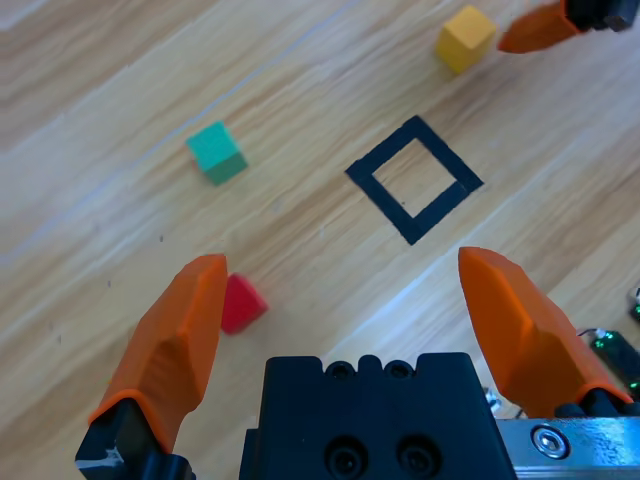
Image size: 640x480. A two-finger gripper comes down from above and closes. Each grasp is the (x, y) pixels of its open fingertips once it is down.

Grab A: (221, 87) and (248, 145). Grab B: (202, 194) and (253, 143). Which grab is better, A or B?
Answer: B

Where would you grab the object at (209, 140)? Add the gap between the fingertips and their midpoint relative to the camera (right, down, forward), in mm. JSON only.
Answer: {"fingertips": [[194, 174], [246, 143]], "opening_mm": 62, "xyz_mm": [-102, -87, 407]}

